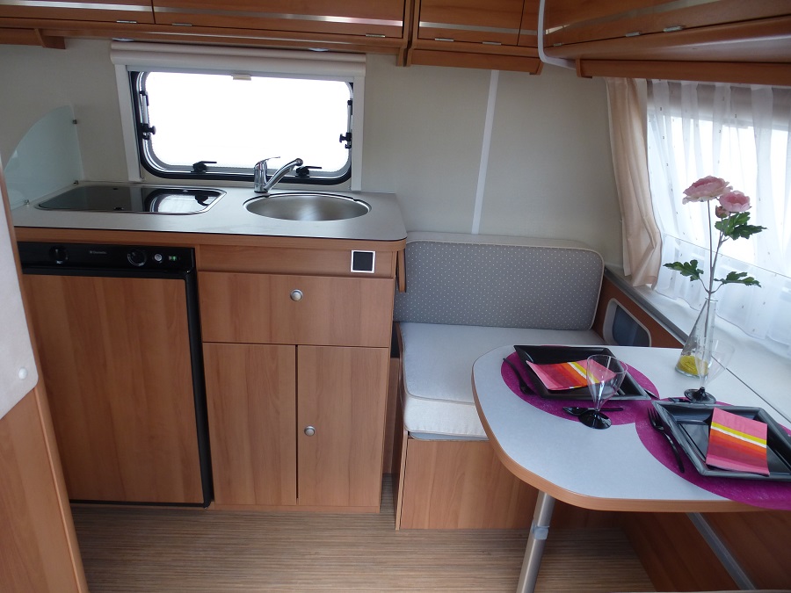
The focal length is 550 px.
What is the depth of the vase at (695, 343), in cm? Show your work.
Endpoints: (714, 299), (685, 375)
True size ≈ 17.8 cm
Size in the image = √((714 - 685)² + (375 - 299)²) = 81 px
Depth = focal length × true size / size in the image = 550 × 17.8 / 81 = 120.9 cm
